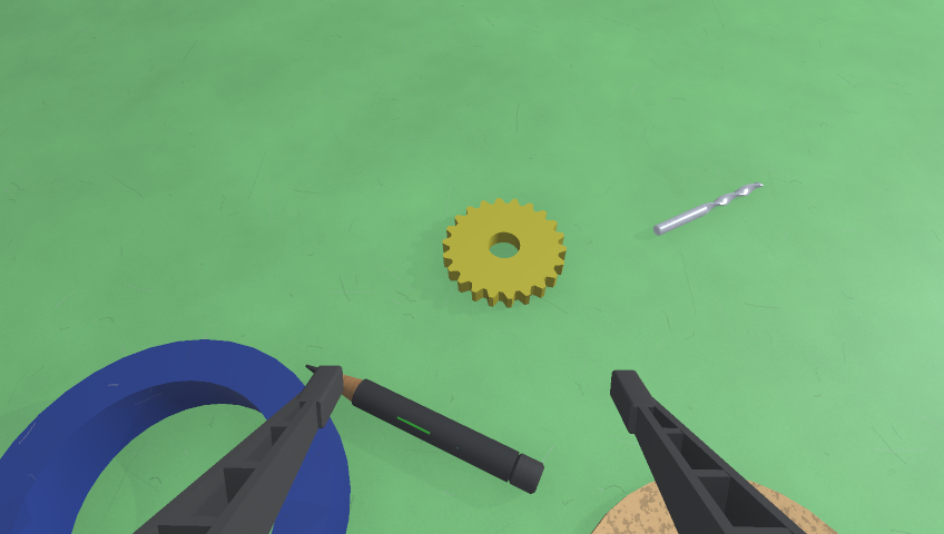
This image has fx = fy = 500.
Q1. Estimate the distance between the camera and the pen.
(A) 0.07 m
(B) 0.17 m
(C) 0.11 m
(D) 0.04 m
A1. (B)

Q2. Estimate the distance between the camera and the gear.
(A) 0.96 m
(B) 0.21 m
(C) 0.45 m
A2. (B)

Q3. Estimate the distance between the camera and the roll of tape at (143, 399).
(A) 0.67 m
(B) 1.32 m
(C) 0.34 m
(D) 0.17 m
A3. (D)

